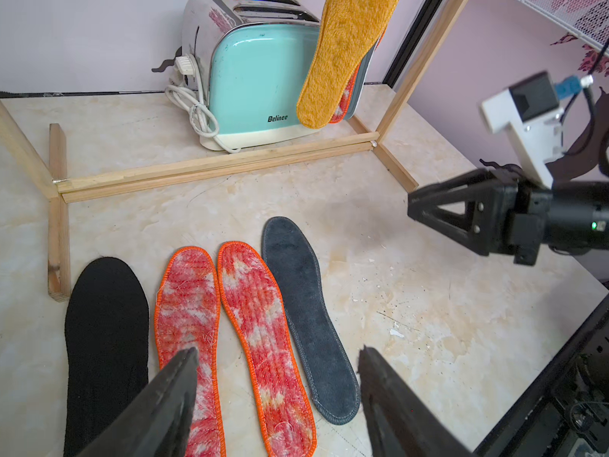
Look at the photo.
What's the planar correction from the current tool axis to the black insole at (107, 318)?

Go 18 cm to the left and 13 cm down.

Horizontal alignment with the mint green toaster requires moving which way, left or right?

Left for the mint green toaster.

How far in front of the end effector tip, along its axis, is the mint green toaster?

That'd be 36 cm.

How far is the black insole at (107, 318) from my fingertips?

approx 26 cm

